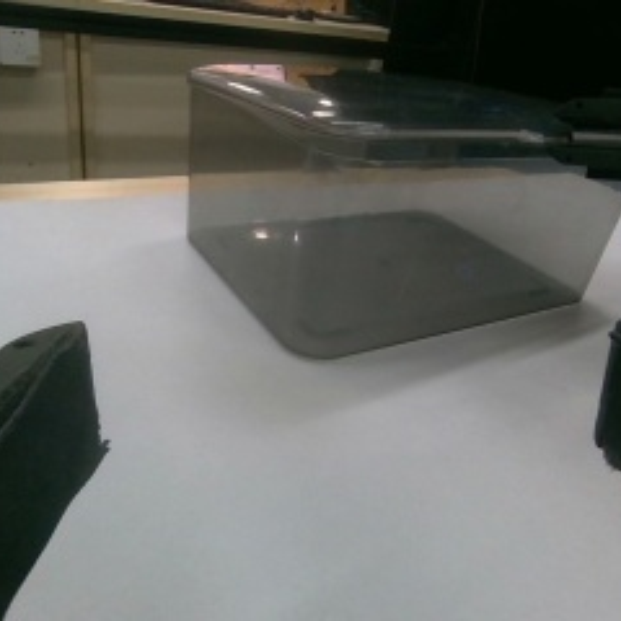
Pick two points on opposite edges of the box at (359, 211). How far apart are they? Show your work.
Real size ~ 25.2 cm
Edges: (190, 209), (617, 216)
Size in the image = sqrt((617 - 190)**2 + (216 - 209)**2) = 427 px
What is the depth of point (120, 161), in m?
1.537
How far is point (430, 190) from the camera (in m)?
0.244
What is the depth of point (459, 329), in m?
0.310
